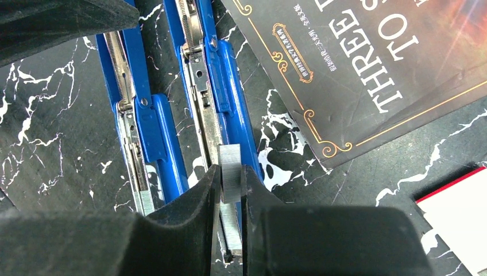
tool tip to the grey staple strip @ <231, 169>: 0.5 centimeters
